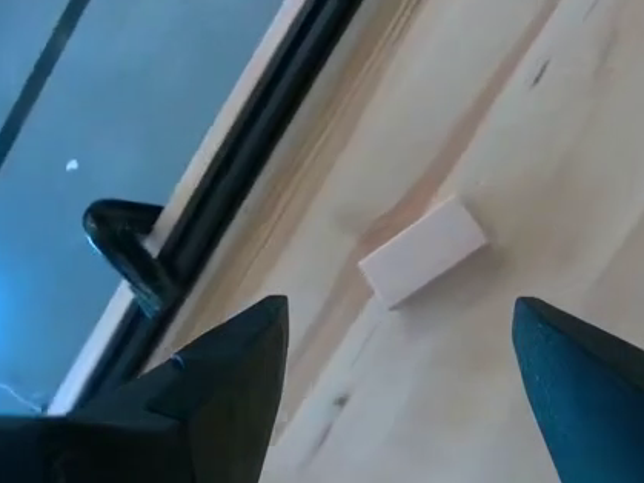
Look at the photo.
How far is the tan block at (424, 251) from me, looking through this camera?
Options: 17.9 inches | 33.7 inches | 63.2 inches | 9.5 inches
9.5 inches
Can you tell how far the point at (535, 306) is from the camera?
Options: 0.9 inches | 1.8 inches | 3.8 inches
3.8 inches
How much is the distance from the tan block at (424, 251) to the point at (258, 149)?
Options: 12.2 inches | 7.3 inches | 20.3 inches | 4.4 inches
4.4 inches
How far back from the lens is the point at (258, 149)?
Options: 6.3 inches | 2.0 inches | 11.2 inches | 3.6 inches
11.2 inches
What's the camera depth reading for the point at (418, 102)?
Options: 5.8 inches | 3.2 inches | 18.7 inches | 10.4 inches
10.4 inches
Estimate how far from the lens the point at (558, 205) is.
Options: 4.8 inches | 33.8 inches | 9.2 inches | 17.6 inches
9.2 inches
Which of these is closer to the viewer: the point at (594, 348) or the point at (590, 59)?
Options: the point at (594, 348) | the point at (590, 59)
the point at (594, 348)
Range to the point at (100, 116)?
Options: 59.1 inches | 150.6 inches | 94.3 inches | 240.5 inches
59.1 inches
